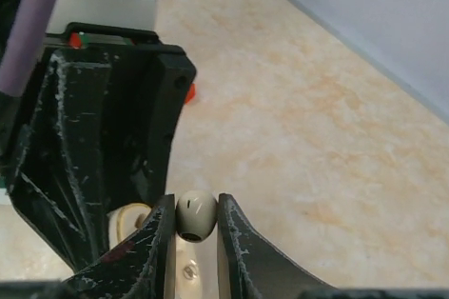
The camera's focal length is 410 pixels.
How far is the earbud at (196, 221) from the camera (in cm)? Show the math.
True size: about 1.7 cm
Edges: (196, 190), (196, 242)
Size in the image = 242 - 190 = 52 px
Depth = focal length * true size / size in the image = 410 * 1.7 / 52 = 13.4 cm
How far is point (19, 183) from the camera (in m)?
0.209
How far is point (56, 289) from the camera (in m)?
0.037
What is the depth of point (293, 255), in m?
0.472
